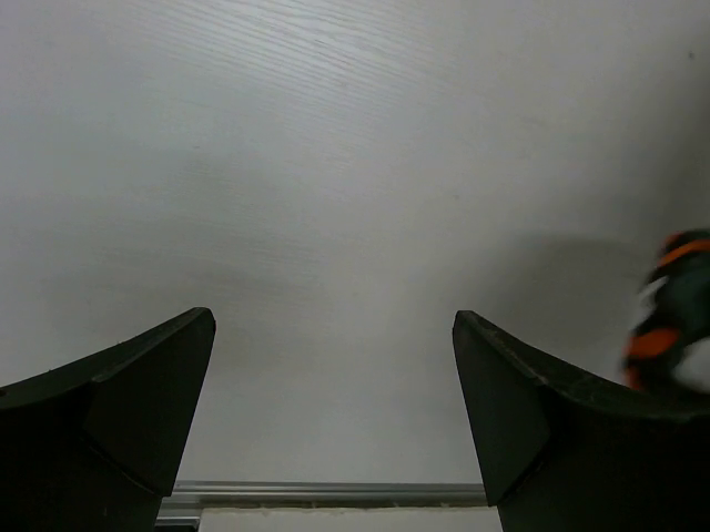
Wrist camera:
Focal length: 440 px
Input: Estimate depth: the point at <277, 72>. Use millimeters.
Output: 308 mm
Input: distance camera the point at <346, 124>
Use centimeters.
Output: 33.1 cm
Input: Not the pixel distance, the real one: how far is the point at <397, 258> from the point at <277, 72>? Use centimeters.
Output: 17.5 cm
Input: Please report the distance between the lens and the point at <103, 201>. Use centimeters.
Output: 30.6 cm
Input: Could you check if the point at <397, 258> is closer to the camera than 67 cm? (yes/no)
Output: yes
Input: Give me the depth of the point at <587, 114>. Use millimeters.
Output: 380 mm
